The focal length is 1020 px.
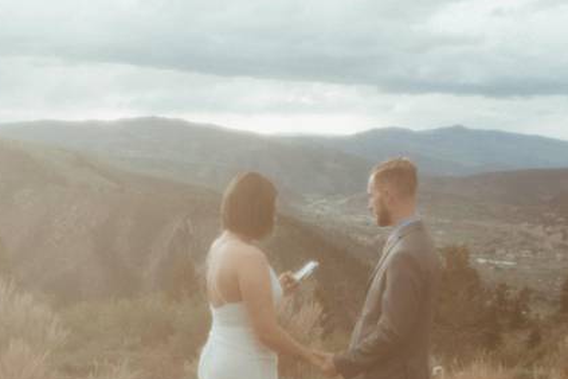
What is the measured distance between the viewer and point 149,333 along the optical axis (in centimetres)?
1452

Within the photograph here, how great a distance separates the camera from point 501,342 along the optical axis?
26.5 metres

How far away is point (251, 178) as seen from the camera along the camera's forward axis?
187 inches

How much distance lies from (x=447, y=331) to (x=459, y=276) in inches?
222

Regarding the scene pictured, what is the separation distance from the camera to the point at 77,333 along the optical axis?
48.9ft

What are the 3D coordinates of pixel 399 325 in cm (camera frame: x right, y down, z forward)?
(54, 64, 473)

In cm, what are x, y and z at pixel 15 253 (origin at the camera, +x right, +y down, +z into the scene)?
(-1309, 314, 4987)

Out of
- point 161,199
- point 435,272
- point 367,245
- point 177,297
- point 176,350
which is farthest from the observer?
point 367,245

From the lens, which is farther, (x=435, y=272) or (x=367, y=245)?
(x=367, y=245)

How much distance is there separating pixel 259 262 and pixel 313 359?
1.94 feet

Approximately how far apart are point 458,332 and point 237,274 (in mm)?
21910

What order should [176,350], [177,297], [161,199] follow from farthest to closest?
[161,199], [177,297], [176,350]

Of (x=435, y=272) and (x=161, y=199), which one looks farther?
(x=161, y=199)

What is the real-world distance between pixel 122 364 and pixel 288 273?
7.16 meters

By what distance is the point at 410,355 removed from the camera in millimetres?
4845

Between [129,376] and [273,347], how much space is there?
22.3ft

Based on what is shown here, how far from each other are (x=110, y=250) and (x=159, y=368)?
3568 cm

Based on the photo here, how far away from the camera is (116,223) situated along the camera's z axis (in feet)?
162

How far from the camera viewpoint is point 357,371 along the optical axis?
4839 mm

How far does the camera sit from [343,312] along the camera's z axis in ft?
102

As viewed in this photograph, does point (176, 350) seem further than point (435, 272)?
Yes

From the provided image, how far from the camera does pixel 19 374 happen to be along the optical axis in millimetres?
9168

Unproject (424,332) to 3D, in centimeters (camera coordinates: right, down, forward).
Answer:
(68, 69, 488)
